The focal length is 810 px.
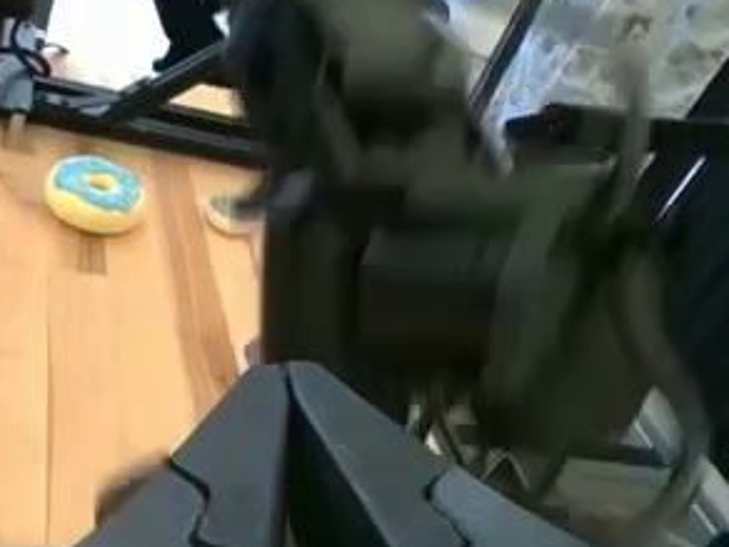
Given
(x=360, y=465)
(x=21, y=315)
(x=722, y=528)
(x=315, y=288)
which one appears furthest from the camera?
(x=722, y=528)

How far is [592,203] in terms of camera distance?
0.23m

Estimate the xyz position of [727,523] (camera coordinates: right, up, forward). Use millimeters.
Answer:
(878, -616, 2187)

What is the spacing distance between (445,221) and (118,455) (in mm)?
300

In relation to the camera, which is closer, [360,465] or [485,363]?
[360,465]

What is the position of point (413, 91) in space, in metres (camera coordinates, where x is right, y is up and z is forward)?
(0.015, 0.062, 0.280)

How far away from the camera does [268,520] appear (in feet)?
0.21

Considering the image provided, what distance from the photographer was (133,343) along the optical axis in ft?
1.78

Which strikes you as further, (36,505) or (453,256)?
(36,505)

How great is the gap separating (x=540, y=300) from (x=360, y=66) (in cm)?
9.8

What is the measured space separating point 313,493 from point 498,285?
0.14 m

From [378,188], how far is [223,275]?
0.42 meters

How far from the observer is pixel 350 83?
0.26 m

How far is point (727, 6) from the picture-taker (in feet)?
8.39

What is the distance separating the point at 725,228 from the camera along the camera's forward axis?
2.41 meters

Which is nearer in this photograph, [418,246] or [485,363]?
[485,363]

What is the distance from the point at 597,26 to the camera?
9.631 feet

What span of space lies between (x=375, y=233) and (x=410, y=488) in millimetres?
185

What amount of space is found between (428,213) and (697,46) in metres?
2.65

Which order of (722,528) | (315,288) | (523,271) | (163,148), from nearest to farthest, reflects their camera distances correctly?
(523,271), (315,288), (163,148), (722,528)

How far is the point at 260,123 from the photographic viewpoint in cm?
28.1

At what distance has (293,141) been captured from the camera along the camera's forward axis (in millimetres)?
267

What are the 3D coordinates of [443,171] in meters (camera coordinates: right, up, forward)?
(0.025, 0.034, 0.276)
